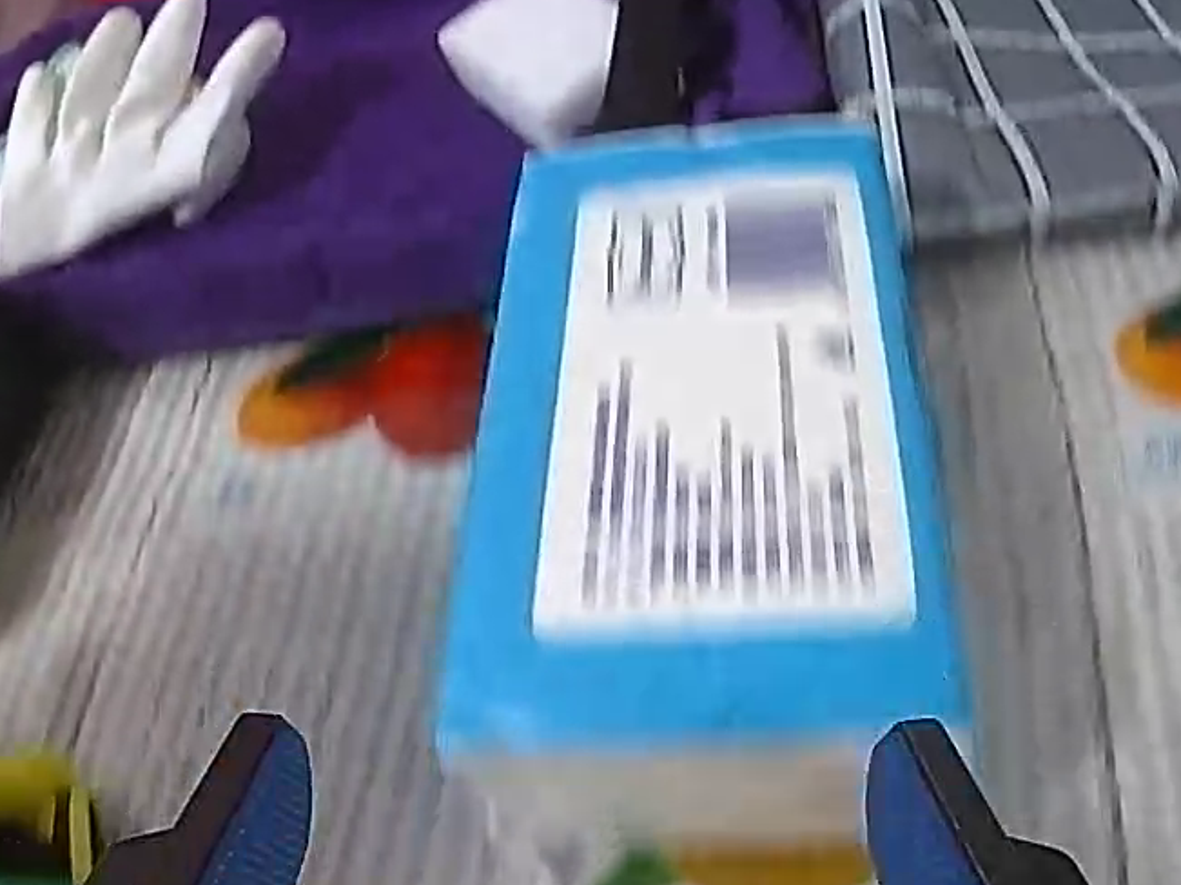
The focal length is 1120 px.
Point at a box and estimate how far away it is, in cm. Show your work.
Pixel: (702, 564)
Opposite edges: (468, 497), (934, 476)
Apparent size = √((934 − 468)² + (497 − 476)²) = 466 px
Real size ≈ 8.5 cm
Depth = focal length × real size ÷ apparent size = 1120 × 8.5 ÷ 466 = 20.4 cm
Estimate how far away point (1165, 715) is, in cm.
20.8
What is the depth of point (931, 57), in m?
0.31
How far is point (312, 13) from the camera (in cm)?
45.5
